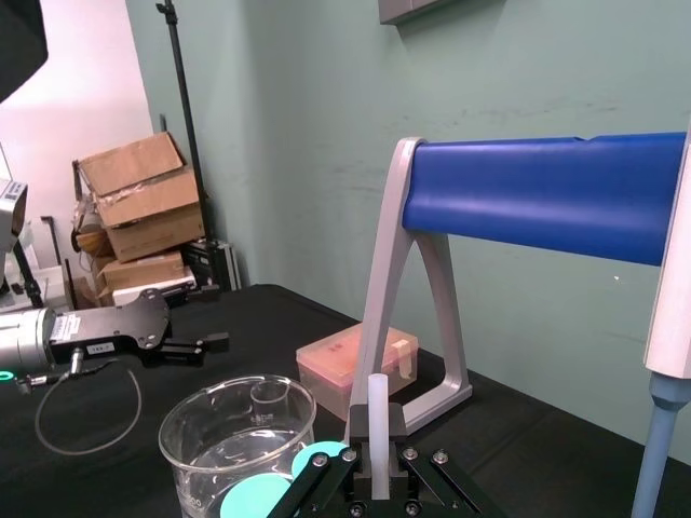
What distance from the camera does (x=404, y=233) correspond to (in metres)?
0.35

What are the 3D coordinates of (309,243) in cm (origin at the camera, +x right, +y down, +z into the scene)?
(-12.1, -6.7, 127.6)

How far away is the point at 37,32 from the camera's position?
1014mm

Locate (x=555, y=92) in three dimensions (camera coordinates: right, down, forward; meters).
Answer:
(0.297, -0.251, 0.609)

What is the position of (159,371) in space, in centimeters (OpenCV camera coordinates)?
(-25.2, 14.0, 55.9)

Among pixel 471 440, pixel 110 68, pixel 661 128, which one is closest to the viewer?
pixel 471 440

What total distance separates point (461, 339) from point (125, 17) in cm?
257.3

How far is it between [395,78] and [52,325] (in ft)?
2.39

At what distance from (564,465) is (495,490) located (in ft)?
0.23

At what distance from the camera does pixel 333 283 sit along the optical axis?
1227mm

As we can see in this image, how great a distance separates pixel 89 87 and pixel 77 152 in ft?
1.11

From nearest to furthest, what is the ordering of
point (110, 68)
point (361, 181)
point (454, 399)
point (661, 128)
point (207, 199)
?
1. point (454, 399)
2. point (661, 128)
3. point (361, 181)
4. point (207, 199)
5. point (110, 68)

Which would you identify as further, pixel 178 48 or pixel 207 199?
pixel 207 199

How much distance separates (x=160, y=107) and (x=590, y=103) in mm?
2134

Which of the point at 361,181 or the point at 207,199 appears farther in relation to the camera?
the point at 207,199

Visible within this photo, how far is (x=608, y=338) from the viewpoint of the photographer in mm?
632

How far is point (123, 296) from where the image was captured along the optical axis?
5.208 feet

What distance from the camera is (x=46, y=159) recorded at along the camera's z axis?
215.3cm

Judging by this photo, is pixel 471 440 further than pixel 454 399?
No

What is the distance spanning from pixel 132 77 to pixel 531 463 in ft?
8.54

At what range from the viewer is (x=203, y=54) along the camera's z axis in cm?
155.3

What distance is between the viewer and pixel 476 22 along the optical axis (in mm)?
678

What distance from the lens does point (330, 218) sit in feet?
3.77
